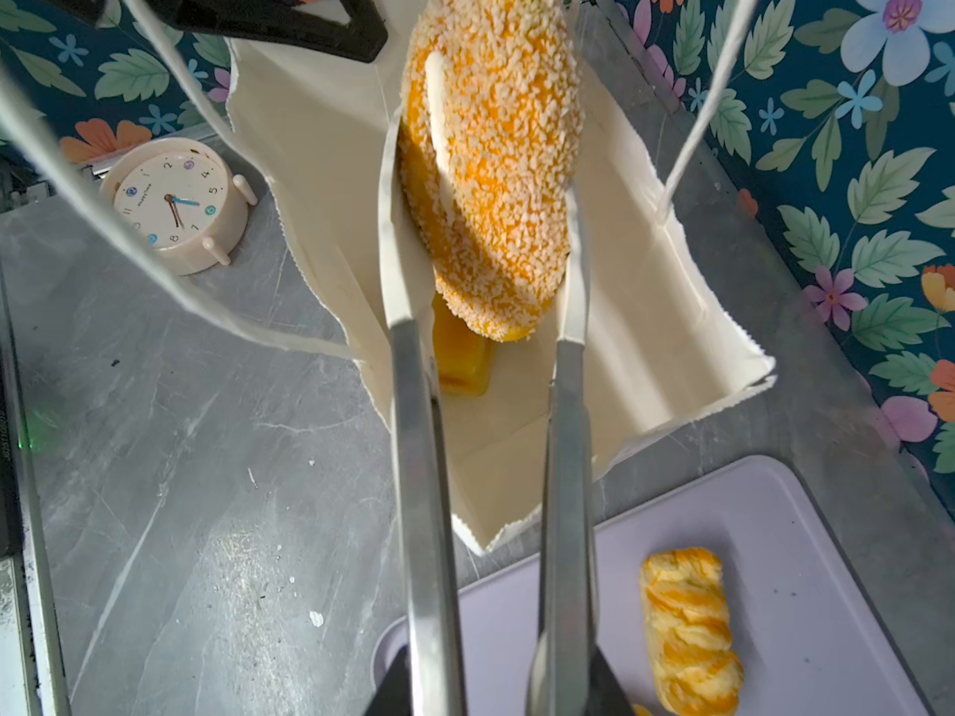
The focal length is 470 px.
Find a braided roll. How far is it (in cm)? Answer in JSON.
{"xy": [690, 641], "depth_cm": 33.2}
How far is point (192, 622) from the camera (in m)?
0.376
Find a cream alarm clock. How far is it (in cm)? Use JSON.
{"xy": [176, 201], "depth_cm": 45.0}
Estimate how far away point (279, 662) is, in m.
0.368
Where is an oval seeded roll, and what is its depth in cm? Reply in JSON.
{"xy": [489, 158], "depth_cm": 11.7}
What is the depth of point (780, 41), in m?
0.417
